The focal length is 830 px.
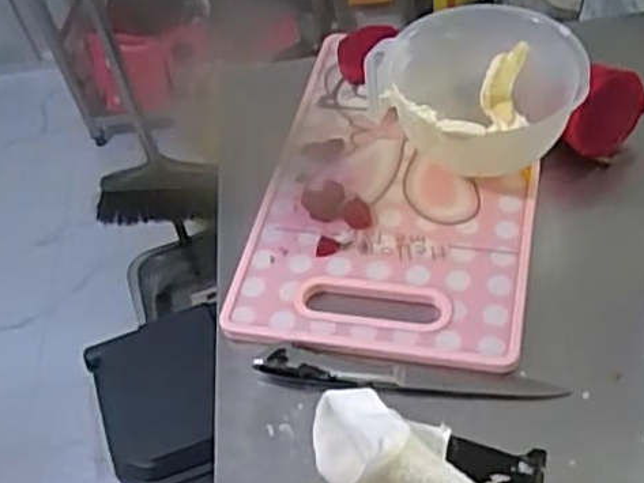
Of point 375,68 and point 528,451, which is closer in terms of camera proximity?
point 528,451

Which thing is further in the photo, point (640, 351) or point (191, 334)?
point (191, 334)

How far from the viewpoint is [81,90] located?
178.3cm

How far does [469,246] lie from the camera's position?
2.106 ft

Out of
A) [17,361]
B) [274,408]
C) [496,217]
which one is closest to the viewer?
[274,408]

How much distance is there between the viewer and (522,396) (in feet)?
1.857

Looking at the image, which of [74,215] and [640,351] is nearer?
[640,351]

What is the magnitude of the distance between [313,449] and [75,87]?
1.421 meters

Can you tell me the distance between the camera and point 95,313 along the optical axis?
1559 mm

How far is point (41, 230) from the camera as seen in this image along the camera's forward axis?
172.1 cm

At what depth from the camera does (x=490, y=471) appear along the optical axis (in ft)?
1.736

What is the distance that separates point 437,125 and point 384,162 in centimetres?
10.9

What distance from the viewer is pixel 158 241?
1.570 metres

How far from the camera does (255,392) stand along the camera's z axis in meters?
0.612

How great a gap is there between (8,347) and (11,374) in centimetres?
5.0

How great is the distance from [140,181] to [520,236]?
2.828 ft

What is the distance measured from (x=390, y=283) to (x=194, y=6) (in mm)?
1165

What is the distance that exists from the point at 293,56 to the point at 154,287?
555 millimetres

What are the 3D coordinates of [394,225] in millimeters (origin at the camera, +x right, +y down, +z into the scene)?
(58, -13, 657)

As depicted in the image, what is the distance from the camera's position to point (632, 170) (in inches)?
29.58

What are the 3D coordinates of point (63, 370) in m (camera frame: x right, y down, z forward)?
(-0.465, 0.234, 1.548)

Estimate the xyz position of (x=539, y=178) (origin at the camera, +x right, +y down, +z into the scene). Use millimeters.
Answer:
(183, -52, 683)

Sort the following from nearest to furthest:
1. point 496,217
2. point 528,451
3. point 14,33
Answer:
point 528,451
point 496,217
point 14,33
